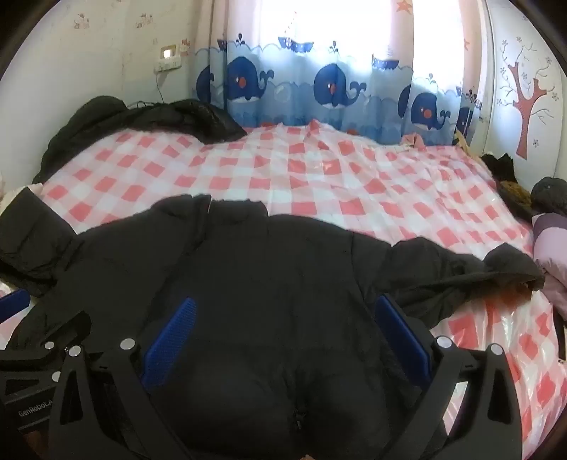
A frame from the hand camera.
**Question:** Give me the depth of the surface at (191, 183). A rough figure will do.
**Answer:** 0.55 m.

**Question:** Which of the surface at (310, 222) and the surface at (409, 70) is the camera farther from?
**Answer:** The surface at (409, 70).

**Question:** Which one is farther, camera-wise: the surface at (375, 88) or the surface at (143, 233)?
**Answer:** The surface at (375, 88).

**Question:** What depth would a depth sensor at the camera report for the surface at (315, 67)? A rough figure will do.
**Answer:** 0.75 m.

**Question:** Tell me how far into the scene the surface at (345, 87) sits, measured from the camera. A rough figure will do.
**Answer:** 0.80 m.

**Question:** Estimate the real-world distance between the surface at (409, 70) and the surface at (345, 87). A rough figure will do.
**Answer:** 0.35 m.

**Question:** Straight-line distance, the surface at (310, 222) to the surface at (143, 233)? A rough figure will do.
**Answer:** 0.28 m.

